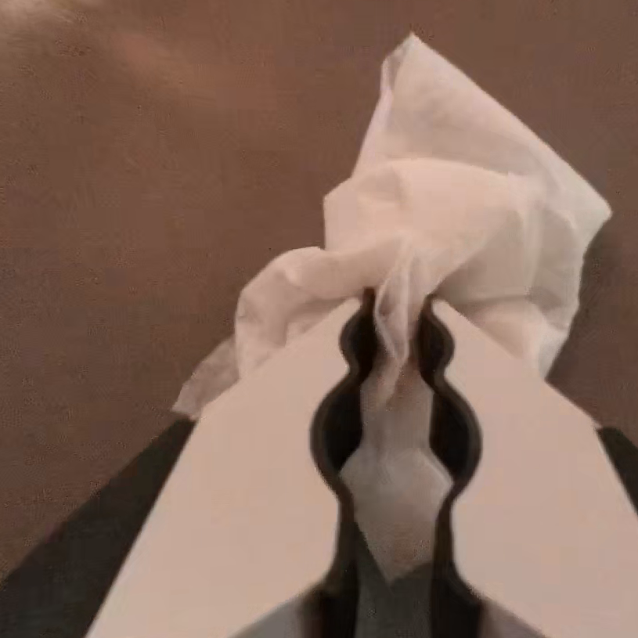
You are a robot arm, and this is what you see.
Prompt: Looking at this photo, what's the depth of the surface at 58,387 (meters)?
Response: 0.163

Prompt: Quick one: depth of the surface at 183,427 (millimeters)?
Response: 97

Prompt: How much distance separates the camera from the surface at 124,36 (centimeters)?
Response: 16.8

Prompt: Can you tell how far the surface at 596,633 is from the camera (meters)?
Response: 0.060

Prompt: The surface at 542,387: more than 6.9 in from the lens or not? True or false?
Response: false

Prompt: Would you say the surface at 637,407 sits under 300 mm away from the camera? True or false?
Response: true

